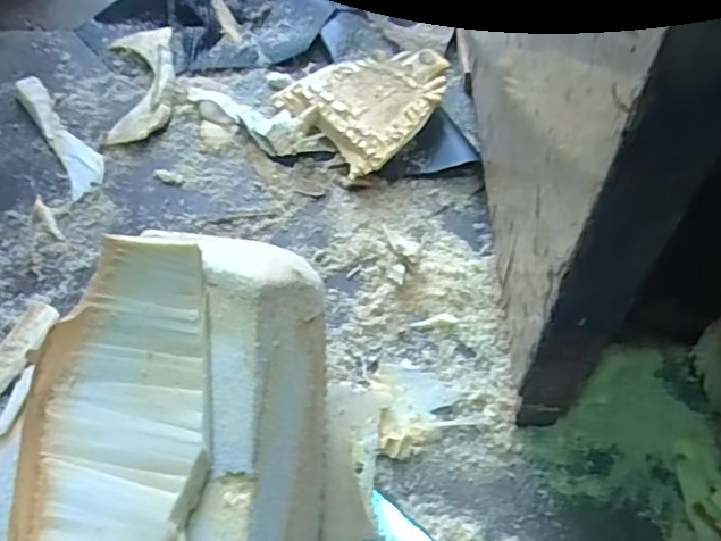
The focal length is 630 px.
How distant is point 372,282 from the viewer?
660 mm

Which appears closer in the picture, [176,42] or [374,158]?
[374,158]

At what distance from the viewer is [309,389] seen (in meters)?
0.47

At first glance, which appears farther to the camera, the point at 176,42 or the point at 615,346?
the point at 176,42

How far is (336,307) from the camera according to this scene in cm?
64.5

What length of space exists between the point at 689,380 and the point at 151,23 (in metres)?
0.81

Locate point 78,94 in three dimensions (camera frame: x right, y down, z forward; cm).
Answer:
(-36.0, -22.4, 80.6)

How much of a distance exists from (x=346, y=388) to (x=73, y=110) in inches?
19.91

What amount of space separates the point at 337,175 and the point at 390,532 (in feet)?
1.29

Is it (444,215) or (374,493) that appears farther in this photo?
(444,215)

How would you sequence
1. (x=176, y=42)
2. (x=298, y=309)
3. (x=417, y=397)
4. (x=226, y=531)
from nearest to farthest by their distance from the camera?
(x=226, y=531) → (x=298, y=309) → (x=417, y=397) → (x=176, y=42)

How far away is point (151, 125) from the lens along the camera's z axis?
2.495ft

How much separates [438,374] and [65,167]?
0.49 m

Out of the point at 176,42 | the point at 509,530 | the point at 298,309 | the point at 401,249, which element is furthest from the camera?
the point at 176,42

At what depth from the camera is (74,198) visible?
2.328 ft

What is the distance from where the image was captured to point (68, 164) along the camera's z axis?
736 mm

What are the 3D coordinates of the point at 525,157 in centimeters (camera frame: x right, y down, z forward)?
(17.7, -12.1, 67.9)

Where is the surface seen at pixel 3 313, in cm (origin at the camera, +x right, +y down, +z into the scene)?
(-35.6, 4.3, 62.9)

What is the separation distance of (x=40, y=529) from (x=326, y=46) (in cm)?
66.2

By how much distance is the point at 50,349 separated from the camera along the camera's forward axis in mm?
418

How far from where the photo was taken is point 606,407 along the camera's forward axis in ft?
1.92

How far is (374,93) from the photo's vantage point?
750 millimetres

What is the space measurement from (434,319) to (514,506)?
188mm
